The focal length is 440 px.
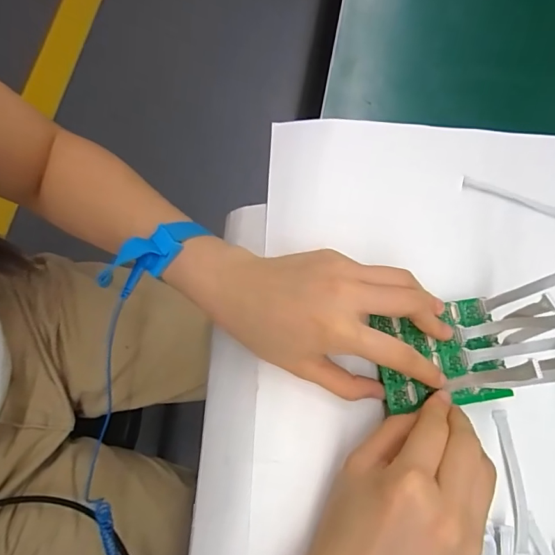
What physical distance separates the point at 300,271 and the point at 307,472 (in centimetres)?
12.9

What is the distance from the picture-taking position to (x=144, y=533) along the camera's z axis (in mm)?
452

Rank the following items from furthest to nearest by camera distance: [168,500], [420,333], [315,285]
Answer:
1. [168,500]
2. [420,333]
3. [315,285]

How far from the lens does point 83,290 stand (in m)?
0.458

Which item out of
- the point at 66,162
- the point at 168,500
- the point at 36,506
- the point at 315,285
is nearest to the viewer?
the point at 315,285

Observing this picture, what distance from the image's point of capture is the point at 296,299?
0.259m

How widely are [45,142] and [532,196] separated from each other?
387 millimetres

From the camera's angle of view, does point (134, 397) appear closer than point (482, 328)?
No

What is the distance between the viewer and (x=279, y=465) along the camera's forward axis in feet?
0.910

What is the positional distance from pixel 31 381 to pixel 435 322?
1.241 feet

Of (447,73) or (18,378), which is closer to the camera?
(447,73)

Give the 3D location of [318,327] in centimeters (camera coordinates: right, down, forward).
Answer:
(2.4, 2.9, 25.3)

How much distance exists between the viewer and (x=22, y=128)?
0.337m

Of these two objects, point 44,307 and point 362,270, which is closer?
point 362,270

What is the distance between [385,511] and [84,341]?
35.2 centimetres

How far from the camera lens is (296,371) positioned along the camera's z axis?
28.2 centimetres

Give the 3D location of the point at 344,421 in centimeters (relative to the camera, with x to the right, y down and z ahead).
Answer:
(4.5, 9.6, 28.6)

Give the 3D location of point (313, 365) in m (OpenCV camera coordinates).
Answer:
(0.023, 0.056, 0.273)

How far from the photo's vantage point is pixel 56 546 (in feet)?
1.355

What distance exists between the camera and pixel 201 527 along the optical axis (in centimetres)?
28.7

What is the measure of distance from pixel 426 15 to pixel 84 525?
1.904ft

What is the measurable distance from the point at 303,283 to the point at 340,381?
70 mm

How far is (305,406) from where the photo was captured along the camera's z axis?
11.36 inches
